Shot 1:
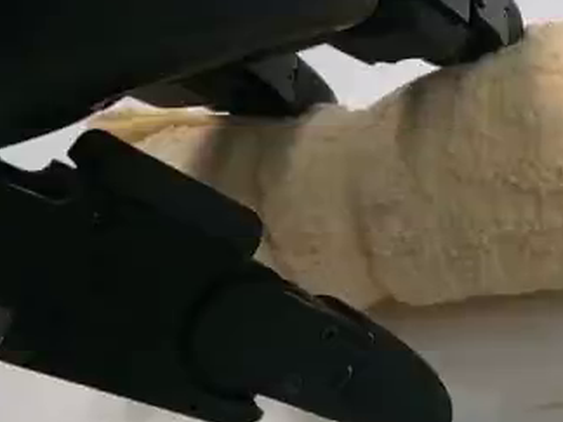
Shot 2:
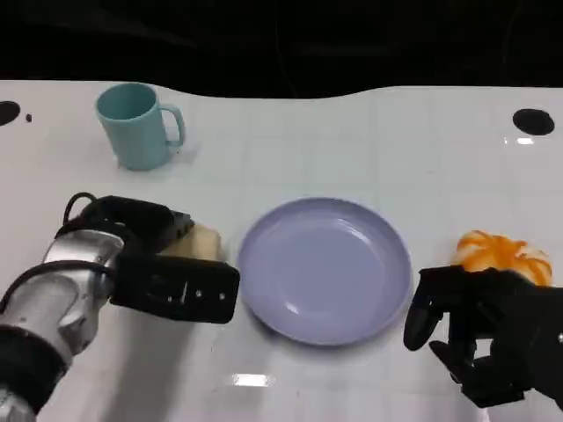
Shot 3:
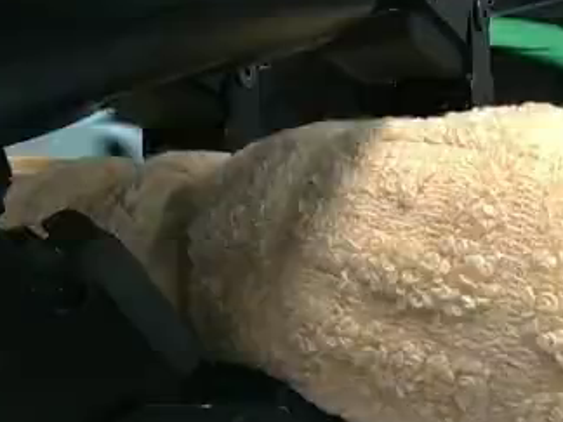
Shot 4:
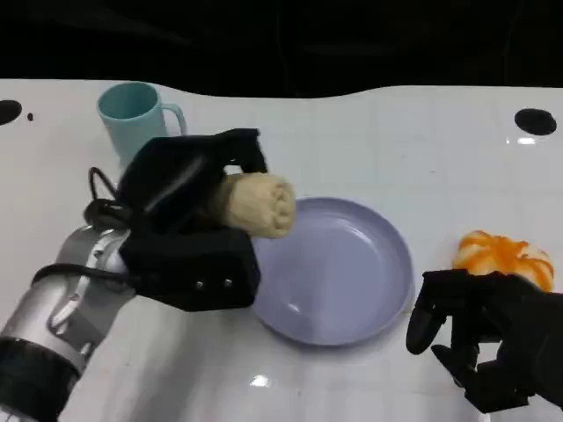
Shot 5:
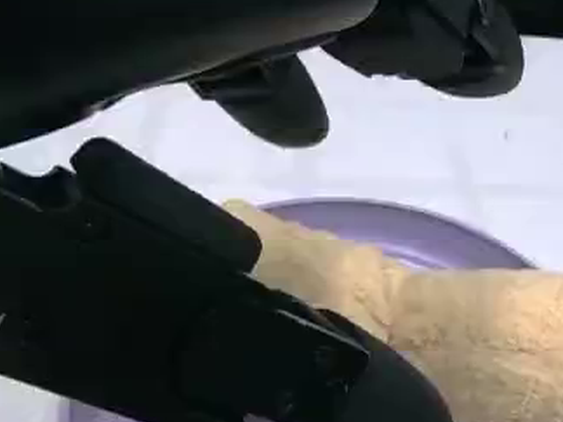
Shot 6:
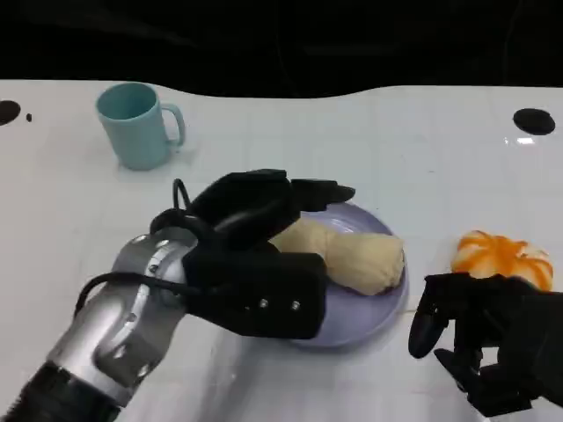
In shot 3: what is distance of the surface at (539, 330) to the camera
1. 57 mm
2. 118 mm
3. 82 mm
3.
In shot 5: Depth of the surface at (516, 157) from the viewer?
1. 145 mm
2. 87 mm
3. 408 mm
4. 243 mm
3.
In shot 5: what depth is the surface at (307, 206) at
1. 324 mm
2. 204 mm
1.
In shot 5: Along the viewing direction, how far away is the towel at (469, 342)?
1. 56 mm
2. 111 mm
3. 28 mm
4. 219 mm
4.
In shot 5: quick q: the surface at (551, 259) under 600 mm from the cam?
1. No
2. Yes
2.
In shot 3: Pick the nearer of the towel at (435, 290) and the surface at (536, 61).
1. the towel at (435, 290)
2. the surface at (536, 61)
1.
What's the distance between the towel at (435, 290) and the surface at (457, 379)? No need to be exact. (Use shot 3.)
12 mm
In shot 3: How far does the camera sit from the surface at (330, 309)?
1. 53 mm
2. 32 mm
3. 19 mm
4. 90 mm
4.
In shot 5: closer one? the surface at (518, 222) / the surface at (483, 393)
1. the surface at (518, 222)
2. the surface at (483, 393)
2.
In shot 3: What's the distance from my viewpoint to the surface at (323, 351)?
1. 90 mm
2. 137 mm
1.
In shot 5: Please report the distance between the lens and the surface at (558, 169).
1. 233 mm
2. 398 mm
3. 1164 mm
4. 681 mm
2.
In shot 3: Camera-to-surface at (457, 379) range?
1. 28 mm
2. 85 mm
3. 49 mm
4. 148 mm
2.
